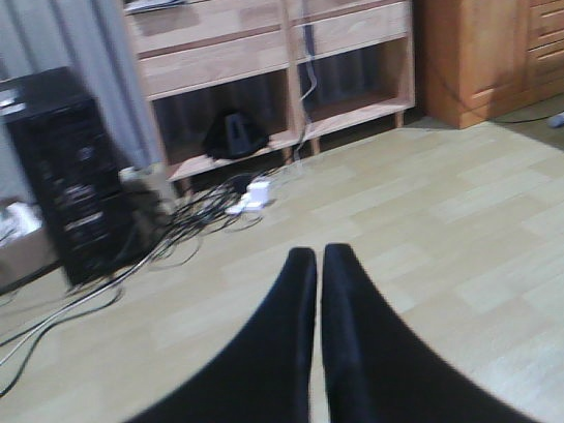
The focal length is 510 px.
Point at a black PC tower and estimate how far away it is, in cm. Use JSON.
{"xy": [63, 146], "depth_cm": 150.4}
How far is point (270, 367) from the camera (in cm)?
7.0
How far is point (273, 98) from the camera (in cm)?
239.1
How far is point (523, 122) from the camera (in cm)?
234.8
